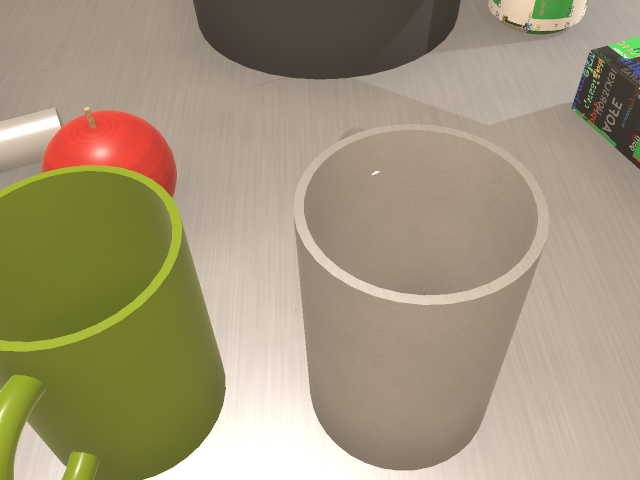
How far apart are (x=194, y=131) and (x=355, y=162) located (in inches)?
7.62

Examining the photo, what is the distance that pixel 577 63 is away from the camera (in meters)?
0.410

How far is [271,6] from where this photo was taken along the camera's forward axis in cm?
37.5

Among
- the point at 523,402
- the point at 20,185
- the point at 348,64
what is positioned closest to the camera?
the point at 20,185

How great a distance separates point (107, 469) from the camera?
226 millimetres

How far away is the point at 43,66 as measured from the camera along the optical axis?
1.406 ft

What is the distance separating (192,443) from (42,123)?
20.4cm

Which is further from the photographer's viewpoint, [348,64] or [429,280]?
[348,64]

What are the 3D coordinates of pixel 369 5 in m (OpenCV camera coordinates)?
(0.029, -0.138, 0.372)

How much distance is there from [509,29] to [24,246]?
0.354 metres

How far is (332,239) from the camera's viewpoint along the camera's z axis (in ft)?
0.739

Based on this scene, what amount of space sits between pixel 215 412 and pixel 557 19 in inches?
13.40

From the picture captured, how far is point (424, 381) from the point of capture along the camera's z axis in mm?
186

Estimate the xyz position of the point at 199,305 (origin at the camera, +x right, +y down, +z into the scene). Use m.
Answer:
(-0.041, 0.022, 0.215)

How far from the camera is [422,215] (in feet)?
0.761

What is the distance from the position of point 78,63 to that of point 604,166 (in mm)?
341

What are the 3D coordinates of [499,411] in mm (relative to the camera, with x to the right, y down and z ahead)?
(71, 68, 251)

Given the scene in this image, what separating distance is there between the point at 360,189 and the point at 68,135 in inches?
5.85

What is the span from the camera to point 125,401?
7.76 inches

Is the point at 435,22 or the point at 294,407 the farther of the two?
the point at 435,22

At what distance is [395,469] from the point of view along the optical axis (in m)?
0.236

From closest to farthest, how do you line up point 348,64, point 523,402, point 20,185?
point 20,185
point 523,402
point 348,64
